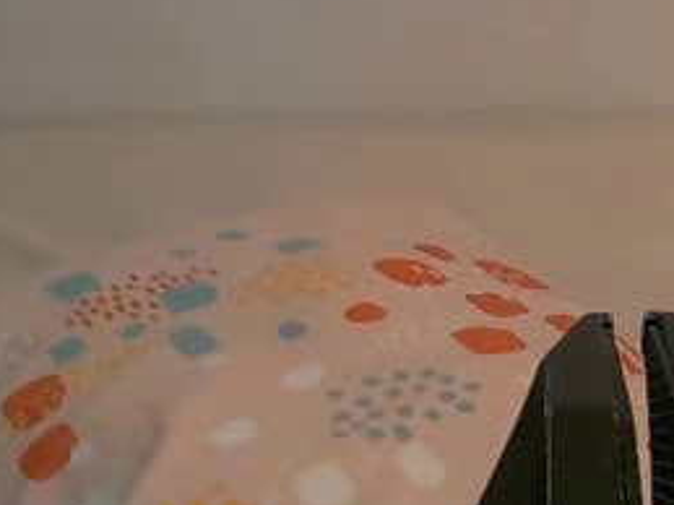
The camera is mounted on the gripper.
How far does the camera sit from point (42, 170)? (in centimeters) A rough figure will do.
I'd say 98 cm.
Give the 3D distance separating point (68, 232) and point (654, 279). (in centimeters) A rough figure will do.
They're about 47 cm apart.
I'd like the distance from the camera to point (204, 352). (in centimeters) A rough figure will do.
Close to 51 cm.
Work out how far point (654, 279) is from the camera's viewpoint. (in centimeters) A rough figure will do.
About 79 cm.
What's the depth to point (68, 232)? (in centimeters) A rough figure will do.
Point (68, 232) sits about 90 cm away.
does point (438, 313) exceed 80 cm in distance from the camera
no
